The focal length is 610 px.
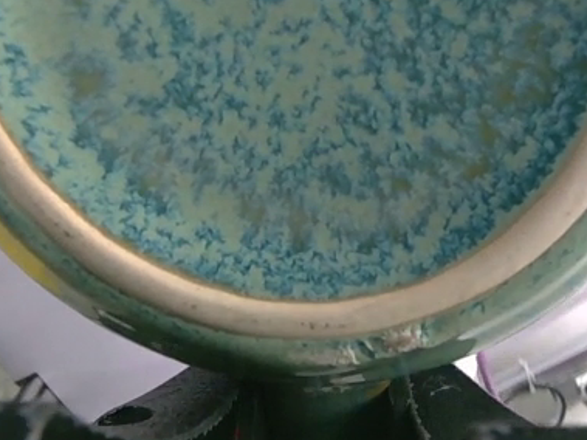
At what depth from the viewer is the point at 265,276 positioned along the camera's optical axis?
0.079 meters

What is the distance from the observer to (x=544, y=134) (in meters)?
0.073

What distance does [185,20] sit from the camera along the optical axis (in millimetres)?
77

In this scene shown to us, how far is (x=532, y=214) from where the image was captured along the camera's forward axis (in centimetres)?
7.4

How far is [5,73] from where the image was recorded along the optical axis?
7.9 cm

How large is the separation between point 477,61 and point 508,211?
1.9cm

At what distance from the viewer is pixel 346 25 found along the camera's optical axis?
0.243 feet

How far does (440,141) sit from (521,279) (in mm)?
20

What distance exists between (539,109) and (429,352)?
0.034 metres

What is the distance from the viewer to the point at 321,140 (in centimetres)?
7.7

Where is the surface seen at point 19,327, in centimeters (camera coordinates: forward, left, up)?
(73.3, 31.3, -12.4)

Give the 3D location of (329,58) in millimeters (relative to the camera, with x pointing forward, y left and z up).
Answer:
(75, -5, 20)

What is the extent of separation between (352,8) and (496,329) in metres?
0.045

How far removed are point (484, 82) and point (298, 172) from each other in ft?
0.085

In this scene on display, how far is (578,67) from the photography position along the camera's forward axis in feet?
0.234

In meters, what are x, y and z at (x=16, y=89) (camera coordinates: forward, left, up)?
(0.080, 0.034, 0.016)

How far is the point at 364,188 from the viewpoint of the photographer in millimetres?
77

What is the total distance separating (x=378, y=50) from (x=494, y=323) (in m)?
0.038
